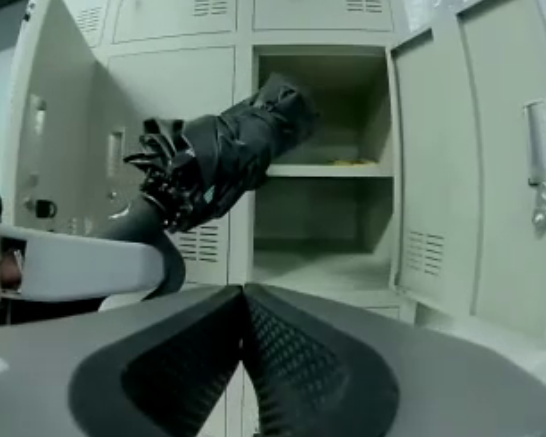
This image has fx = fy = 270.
Prompt: Checking: how far is point (420, 236) from my camera right now? Measure in m. Roughly is fine.
Response: 0.41 metres.

Prompt: How far is the open locker at (325, 202) away from point (427, 182)? Measure in m. Roughly is fine. It may not be in the frame, in which case answer "none".
Response: 0.45 metres.

Prompt: I'd like the distance from the camera to point (388, 38). Measure in m. Roughly is fine.
Response: 0.39 metres.

